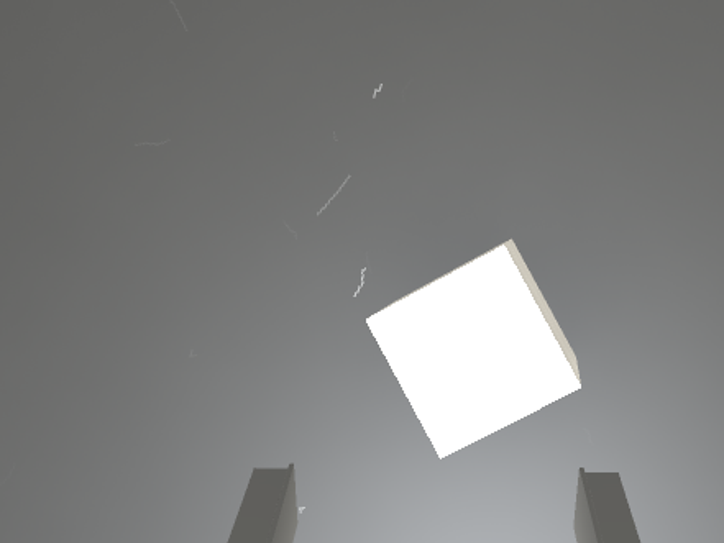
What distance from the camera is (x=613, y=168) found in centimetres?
23.8

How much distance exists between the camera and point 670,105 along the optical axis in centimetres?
23.3

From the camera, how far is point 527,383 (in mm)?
208

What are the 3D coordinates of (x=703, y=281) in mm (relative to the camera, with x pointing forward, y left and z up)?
(235, -105, -3)

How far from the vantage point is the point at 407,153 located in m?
0.253

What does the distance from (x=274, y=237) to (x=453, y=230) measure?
59mm

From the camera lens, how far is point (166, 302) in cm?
27.6

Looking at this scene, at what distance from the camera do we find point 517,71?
0.797ft

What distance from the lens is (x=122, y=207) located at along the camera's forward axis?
0.910 ft

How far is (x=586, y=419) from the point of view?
0.809 ft

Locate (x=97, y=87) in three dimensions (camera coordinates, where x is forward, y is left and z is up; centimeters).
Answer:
(27.6, 8.7, 6.2)

